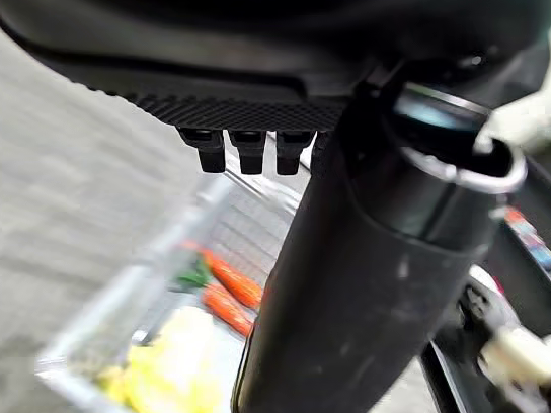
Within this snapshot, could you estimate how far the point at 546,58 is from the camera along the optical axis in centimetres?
5.2

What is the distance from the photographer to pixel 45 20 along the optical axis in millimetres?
46

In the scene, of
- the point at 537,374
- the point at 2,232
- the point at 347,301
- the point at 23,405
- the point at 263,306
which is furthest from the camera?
the point at 2,232

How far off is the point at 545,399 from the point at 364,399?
1.092ft

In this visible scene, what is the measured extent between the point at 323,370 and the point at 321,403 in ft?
0.045

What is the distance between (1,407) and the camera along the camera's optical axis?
51.1 cm

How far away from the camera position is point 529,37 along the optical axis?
0.148ft

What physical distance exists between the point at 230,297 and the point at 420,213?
0.550 m

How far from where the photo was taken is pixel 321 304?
0.233 feet

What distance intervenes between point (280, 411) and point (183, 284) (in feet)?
1.462

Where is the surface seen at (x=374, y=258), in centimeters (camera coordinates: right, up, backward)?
(2.0, -1.0, -6.1)

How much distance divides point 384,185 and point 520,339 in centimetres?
38.4

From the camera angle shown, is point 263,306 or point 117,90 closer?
point 117,90

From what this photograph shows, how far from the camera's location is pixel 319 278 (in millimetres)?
70

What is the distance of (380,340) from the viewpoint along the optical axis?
0.070 m

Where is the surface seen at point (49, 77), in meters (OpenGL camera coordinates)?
(-0.691, 0.394, -0.944)

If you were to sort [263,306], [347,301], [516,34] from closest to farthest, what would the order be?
1. [516,34]
2. [347,301]
3. [263,306]

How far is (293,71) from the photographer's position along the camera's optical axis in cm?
5.3

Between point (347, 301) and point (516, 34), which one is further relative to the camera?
point (347, 301)

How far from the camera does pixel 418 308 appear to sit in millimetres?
65

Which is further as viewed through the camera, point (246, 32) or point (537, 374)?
point (537, 374)

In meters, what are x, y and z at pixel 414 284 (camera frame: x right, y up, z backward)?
(0.028, -0.016, -0.062)
